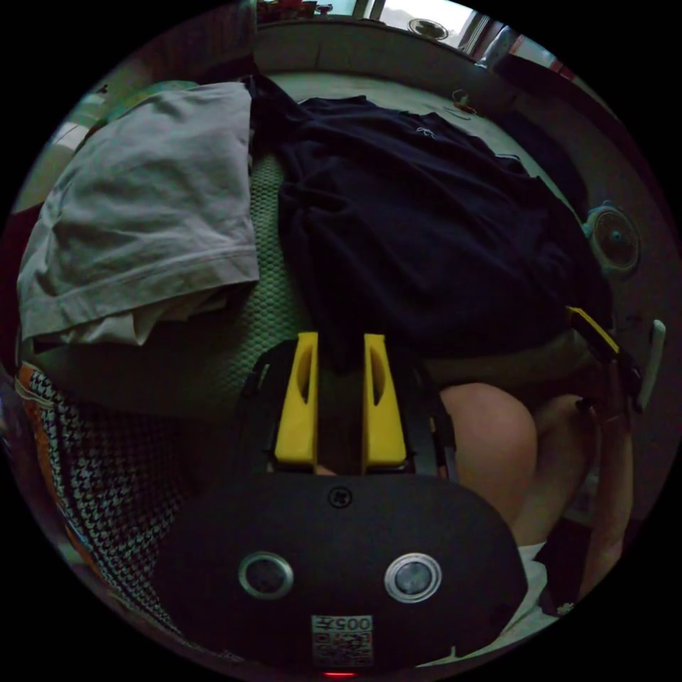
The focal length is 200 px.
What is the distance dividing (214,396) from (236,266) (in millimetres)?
181

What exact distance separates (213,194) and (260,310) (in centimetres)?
15.8

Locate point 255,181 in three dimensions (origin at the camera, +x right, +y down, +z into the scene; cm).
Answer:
(-14.7, -27.7, 24.8)

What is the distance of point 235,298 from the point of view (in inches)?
9.27

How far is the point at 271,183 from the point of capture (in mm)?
253

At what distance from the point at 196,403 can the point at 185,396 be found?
0.81 inches

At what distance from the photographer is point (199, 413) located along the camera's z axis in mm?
260

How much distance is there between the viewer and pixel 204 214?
0.525 feet

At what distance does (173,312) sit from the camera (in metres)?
0.170

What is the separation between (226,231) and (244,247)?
2.9cm

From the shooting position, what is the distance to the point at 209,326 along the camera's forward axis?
228 millimetres

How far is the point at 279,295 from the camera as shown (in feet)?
0.803

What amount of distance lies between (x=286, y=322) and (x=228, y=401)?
0.140m

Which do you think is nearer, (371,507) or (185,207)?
(371,507)

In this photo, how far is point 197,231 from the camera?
0.159m

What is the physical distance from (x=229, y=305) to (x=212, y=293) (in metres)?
0.043

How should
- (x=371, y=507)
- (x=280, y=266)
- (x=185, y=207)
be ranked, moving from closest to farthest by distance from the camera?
1. (x=371, y=507)
2. (x=185, y=207)
3. (x=280, y=266)

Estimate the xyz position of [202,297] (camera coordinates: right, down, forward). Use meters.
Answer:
(-0.155, -0.054, 0.184)

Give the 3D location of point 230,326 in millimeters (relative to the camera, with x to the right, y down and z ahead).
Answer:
(-145, -26, 234)

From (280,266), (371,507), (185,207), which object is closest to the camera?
(371,507)

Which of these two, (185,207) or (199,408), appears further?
(199,408)

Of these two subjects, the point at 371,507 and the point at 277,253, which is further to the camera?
the point at 277,253

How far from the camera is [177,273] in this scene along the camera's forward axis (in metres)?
0.153
